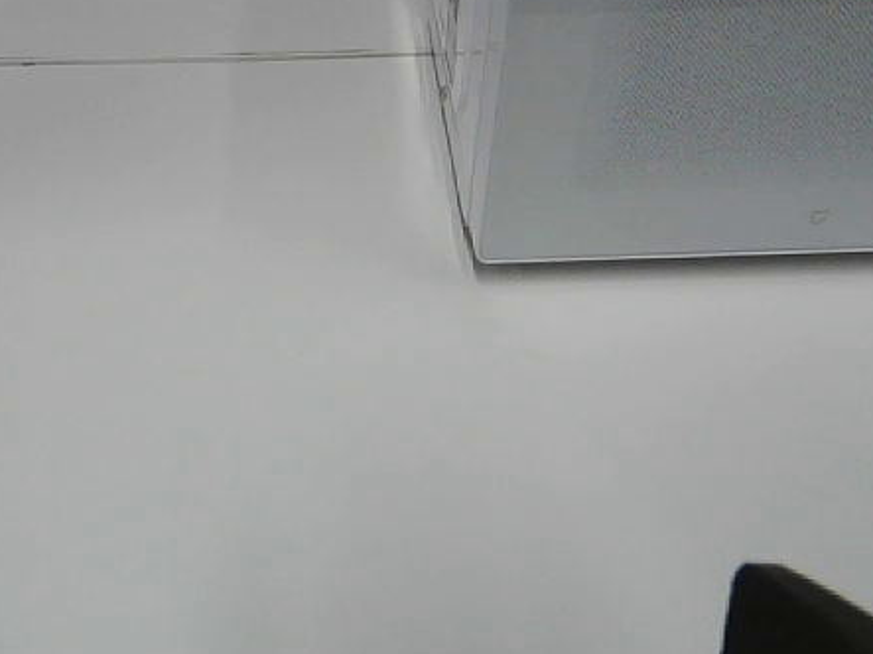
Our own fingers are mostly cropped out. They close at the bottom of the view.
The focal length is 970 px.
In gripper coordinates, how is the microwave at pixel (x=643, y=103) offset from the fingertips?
right 12.7 centimeters, up 3.9 centimeters and forward 29.6 centimeters
